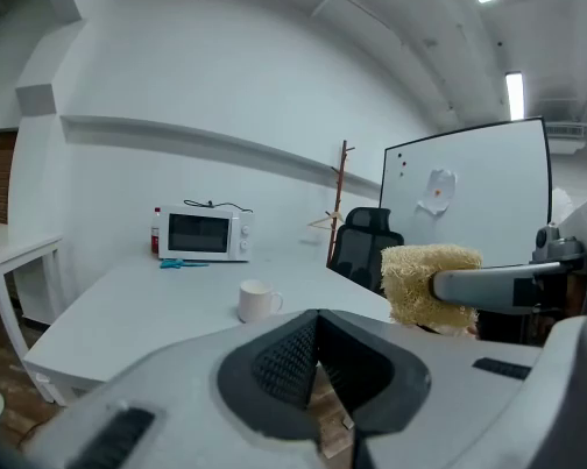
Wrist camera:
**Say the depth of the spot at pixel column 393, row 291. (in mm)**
133 mm

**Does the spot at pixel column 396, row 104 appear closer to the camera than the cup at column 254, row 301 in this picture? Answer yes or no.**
no

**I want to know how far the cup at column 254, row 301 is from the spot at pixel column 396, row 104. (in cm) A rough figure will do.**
266 cm

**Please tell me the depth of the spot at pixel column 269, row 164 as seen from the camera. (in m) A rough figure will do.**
1.32 m

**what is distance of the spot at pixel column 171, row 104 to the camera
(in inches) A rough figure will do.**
32 in

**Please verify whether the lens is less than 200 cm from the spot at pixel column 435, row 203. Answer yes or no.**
yes

